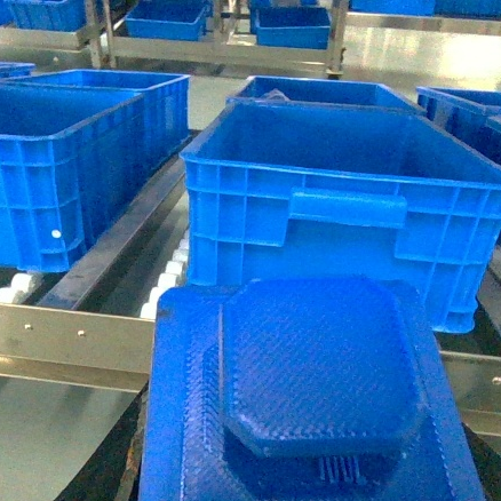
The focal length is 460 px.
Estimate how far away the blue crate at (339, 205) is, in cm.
43.1
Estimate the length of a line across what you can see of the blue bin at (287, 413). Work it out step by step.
True size: about 4.6 cm
Edges: (148, 413), (458, 413)
Size in the image = 458 - 148 = 310 px
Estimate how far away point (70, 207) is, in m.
0.546
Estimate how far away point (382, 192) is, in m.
0.414
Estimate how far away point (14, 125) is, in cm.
87.8
